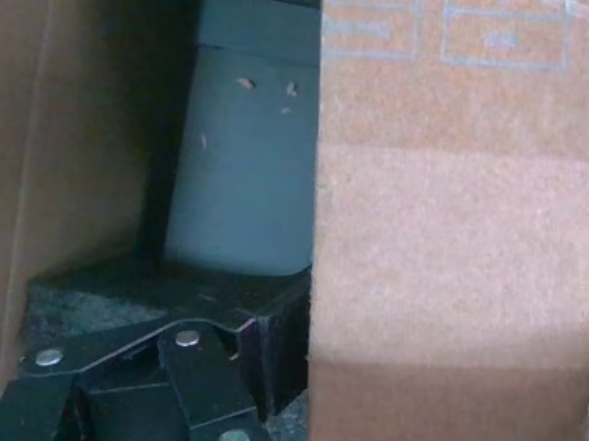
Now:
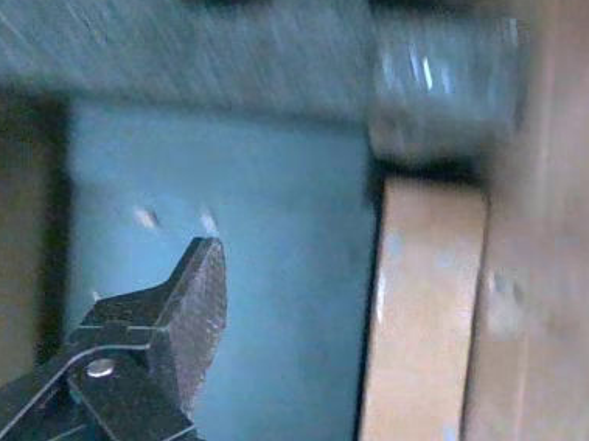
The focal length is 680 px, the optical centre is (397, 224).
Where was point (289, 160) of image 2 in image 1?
hidden
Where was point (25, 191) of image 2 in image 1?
[160, 60]
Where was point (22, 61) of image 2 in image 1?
out of view
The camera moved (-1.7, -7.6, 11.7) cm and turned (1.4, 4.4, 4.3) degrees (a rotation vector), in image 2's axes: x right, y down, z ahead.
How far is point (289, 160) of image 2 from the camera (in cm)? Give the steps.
Match in image 1: hidden, so can't triangulate
Depth ≈ 36.1 cm
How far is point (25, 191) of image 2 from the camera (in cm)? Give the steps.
Match in image 1: (160, 60)
Lens distortion: small
Without the rotation = (160, 60) rotated by (-1.4, -4.4, -4.3) degrees = (90, 93)
Shift in y = 93 - 191 = -98 px
Pixels from centre = 93 - 224 = -131 px
Depth = (focal length × move down - pixels from centre × move ahead) / shift = (680 × (-7.6) - (-131) × 11.7) / (-98) = (-5168 - (-1532.7)) / (-98) = -3635.3 / (-98) = 37.1 cm
